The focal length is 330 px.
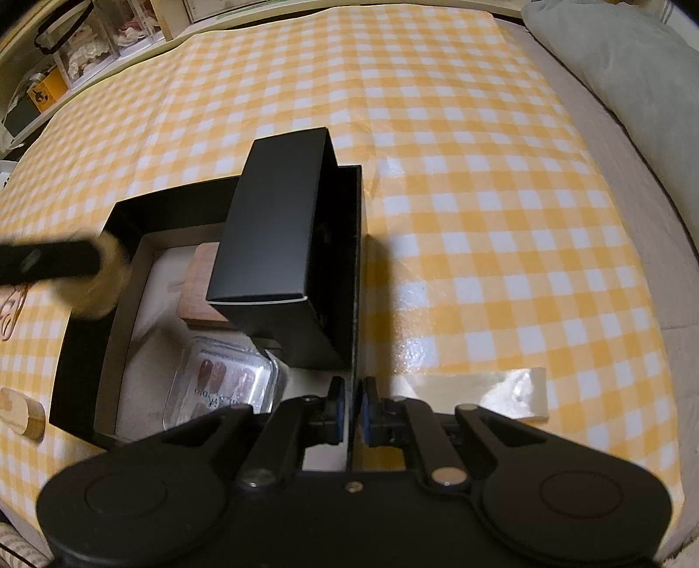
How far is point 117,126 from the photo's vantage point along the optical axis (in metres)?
0.328

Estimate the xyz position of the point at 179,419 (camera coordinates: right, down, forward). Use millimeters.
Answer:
(-120, 78, 187)

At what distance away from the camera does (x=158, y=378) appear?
0.203 metres

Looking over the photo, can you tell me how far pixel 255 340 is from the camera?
0.141m

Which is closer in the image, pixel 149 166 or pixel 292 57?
pixel 149 166

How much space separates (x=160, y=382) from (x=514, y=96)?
1.481ft

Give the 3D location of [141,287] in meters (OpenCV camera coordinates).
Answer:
(-0.182, -0.014, 0.232)

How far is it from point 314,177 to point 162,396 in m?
0.184

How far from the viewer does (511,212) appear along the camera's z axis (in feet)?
0.761

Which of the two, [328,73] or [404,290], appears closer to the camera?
[404,290]

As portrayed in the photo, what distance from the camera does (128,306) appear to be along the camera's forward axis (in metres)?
0.217

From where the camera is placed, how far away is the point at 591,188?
23.4 cm

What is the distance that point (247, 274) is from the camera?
0.116 metres

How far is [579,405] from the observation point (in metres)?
0.172

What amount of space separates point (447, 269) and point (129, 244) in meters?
0.249

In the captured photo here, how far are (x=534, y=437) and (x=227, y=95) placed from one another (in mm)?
438

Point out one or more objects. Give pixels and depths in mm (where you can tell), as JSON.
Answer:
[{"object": "black box", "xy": [352, 270]}, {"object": "wooden block", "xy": [196, 284], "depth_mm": 214}, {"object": "smaller black carton", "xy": [279, 244], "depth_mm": 119}]

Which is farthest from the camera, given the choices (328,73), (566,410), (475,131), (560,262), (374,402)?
(328,73)
